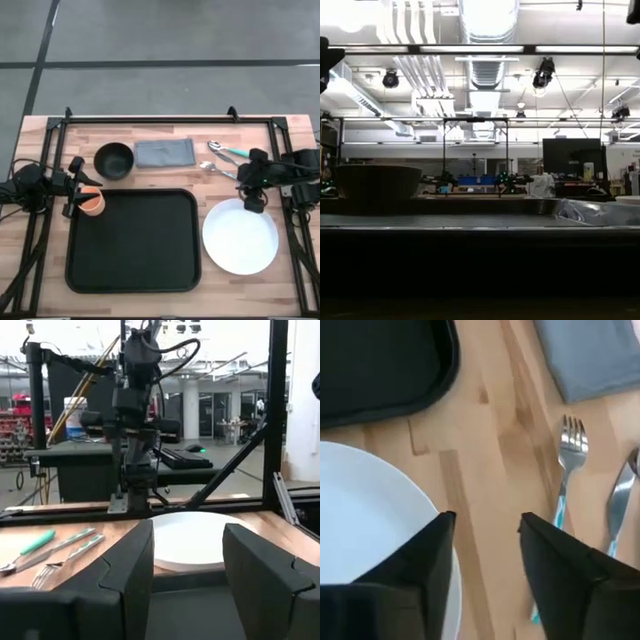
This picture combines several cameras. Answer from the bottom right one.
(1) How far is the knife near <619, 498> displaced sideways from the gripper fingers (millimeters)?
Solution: 153 millimeters right
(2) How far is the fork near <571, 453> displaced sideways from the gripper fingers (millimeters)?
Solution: 102 millimeters right
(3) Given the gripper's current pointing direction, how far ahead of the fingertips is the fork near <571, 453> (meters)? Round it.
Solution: roughly 0.20 meters
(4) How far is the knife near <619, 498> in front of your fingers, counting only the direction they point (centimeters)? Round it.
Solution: roughly 18 centimeters
